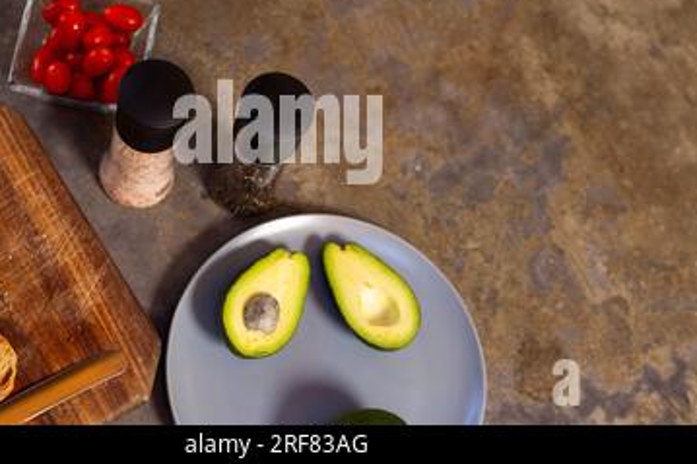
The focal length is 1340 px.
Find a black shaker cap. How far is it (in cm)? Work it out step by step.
Pixel: (150, 105)
Endpoints: (140, 150), (162, 59)
Size in pixels = √((162 - 140)² + (150 - 59)²) = 94 px
Real size ≈ 7.2 cm
Distance = focal length × real size / size in pixels = 1340 × 7.2 / 94 = 102.6 cm
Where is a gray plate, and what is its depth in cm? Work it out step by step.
Pixel: (323, 342)
Endpoints: (171, 338), (478, 346)
Size in pixels = √((478 - 171)² + (346 - 338)²) = 307 px
Real size ≈ 26.8 cm
Distance = focal length × real size / size in pixels = 1340 × 26.8 / 307 = 117.0 cm
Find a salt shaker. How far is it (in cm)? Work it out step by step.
Pixel: (144, 134)
Endpoints: (131, 206), (160, 59)
Size in pixels = √((160 - 131)² + (206 - 59)²) = 150 px
Real size ≈ 11.7 cm
Distance = focal length × real size / size in pixels = 1340 × 11.7 / 150 = 104.5 cm
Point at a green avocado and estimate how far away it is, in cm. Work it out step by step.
Pixel: (266, 303)
Endpoints: (239, 354), (294, 253)
Size in pixels = √((294 - 239)² + (354 - 253)²) = 115 px
Real size ≈ 9.6 cm
Distance = focal length × real size / size in pixels = 1340 × 9.6 / 115 = 111.9 cm
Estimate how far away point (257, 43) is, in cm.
128.4
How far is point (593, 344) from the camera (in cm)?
124.7
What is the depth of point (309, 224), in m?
1.19
